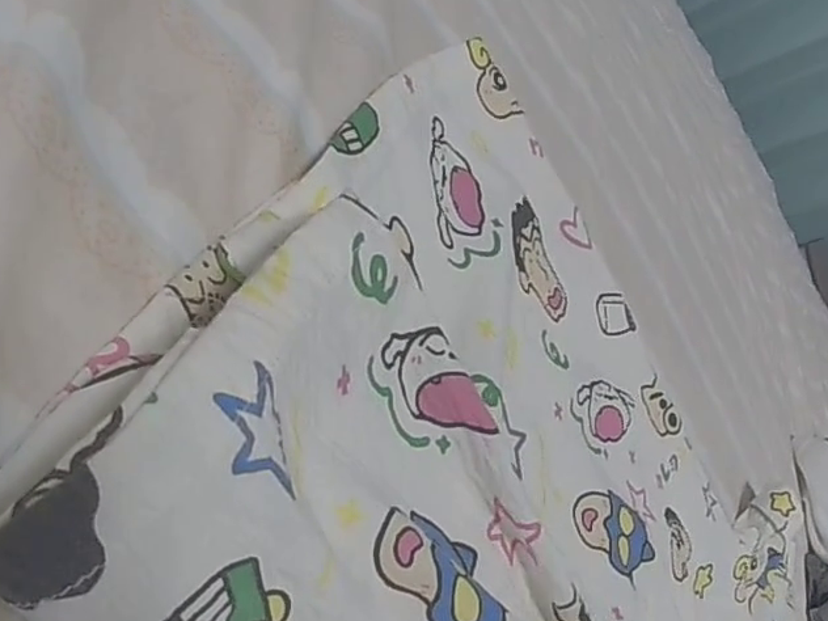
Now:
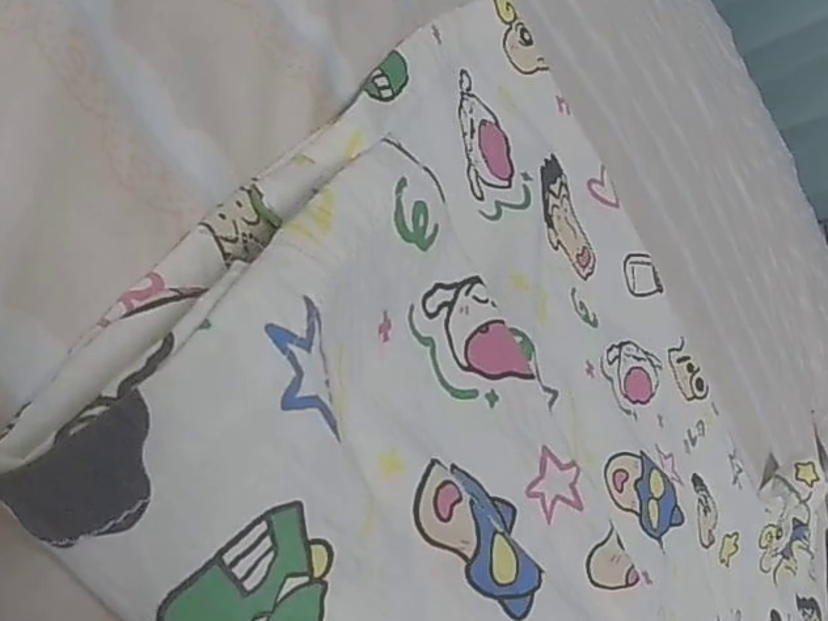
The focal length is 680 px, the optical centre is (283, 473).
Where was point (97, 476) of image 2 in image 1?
[53, 545]
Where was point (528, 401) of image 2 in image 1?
[489, 446]
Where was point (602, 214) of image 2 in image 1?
[574, 255]
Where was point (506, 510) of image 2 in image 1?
[467, 553]
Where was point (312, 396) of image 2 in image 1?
[264, 458]
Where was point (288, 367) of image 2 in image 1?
[238, 433]
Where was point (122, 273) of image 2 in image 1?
[89, 337]
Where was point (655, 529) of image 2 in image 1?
[625, 565]
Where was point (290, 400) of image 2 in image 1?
[241, 464]
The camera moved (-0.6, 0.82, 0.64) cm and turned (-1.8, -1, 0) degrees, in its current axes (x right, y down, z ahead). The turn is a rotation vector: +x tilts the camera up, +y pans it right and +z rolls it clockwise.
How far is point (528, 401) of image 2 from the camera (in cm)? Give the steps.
Match in image 1: (489, 446)
Lens distortion: too large to triangulate
Estimated depth: about 19.8 cm
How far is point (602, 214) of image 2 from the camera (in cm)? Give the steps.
Match in image 1: (574, 255)
Lens distortion: too large to triangulate
Estimated depth: about 30.6 cm
